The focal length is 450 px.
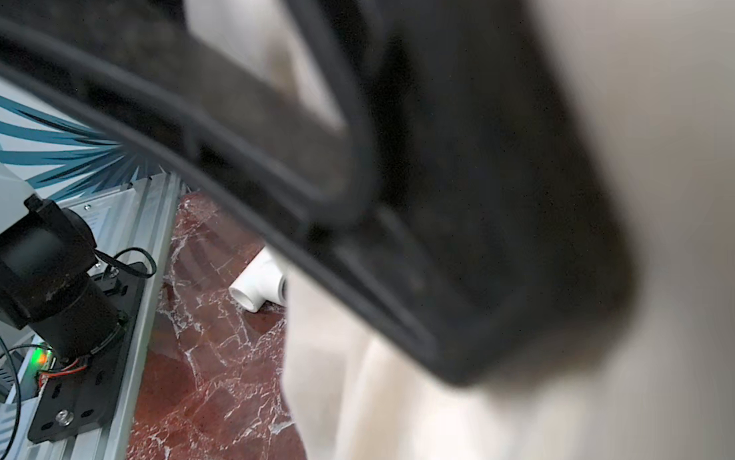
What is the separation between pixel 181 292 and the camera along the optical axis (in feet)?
1.646

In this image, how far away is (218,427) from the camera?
1.186ft

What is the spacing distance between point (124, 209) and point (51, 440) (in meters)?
0.341

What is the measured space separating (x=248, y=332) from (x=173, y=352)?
76 mm

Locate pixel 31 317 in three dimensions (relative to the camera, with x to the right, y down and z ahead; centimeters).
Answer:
(-28.0, 7.0, 38.1)

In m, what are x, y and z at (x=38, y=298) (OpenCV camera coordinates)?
(-0.263, 0.053, 0.367)

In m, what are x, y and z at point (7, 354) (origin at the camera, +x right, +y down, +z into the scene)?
(-0.365, 0.120, 0.461)

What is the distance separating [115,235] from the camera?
24.10 inches

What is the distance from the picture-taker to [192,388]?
39.7 centimetres

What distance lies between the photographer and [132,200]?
0.672 meters

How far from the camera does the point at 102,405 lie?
392 millimetres

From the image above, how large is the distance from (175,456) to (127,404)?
0.081 meters

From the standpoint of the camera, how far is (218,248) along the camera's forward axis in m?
0.546

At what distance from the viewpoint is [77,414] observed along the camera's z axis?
39.1cm

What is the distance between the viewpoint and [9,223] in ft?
1.150
